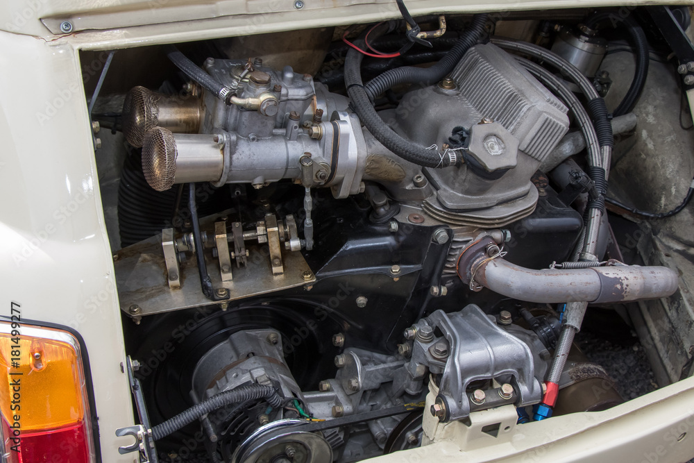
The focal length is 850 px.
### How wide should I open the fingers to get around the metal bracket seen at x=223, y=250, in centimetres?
1.2 cm

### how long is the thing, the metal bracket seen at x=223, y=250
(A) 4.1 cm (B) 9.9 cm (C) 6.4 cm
(C)

